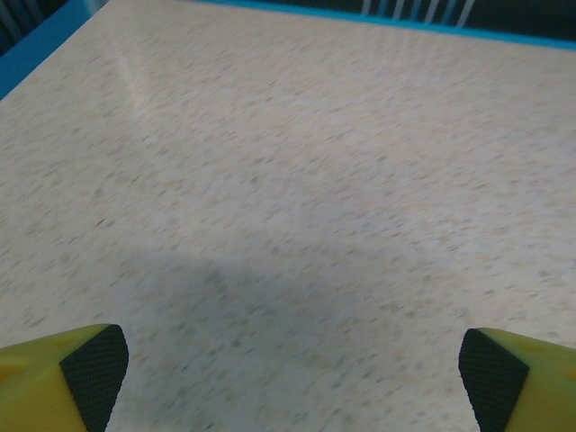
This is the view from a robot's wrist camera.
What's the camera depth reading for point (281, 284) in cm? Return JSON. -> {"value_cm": 19.9}
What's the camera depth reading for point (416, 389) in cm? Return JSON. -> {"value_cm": 16.9}
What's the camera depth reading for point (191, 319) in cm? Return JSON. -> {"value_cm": 18.5}
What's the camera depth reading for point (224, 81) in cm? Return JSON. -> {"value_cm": 30.9}
